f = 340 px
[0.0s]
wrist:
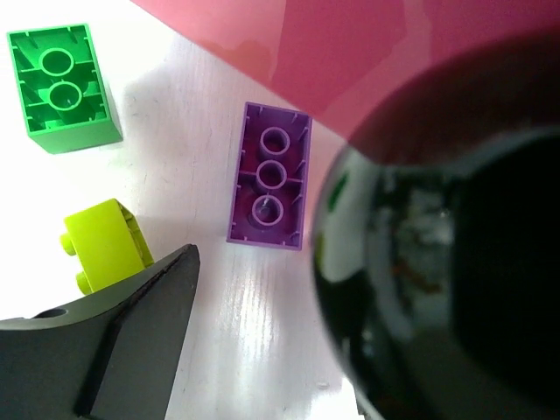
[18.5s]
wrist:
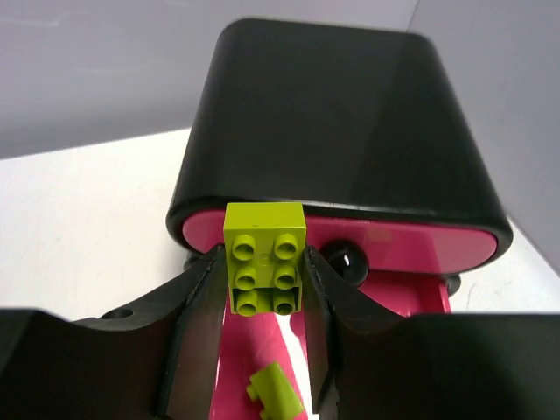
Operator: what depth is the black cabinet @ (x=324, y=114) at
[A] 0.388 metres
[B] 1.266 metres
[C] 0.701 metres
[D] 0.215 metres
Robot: D
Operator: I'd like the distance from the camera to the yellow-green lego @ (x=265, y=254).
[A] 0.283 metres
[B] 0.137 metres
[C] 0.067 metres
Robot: B
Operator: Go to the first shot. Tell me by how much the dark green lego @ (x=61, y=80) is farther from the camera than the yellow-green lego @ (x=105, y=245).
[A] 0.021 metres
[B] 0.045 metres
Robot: A
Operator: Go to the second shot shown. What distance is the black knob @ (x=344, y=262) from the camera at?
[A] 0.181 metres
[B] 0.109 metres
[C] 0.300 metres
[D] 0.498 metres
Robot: A
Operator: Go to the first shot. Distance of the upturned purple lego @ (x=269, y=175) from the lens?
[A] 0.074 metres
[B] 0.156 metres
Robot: B
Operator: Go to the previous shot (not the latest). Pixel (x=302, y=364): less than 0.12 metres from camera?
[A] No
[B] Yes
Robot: A
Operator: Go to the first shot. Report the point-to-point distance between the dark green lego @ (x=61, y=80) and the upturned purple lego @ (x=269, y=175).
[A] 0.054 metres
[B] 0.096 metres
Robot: B
